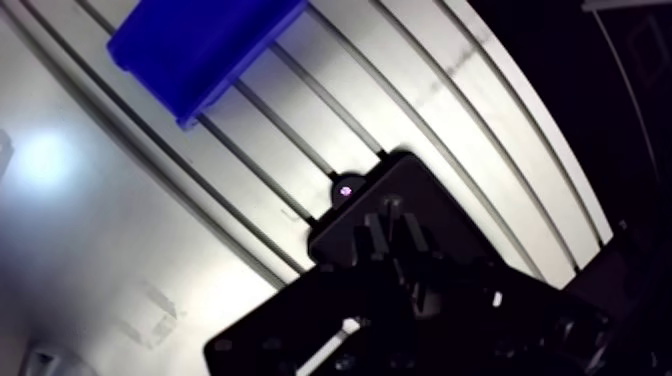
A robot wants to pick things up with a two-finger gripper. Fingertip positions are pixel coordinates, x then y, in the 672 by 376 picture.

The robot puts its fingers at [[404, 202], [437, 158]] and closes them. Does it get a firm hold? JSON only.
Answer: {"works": true}

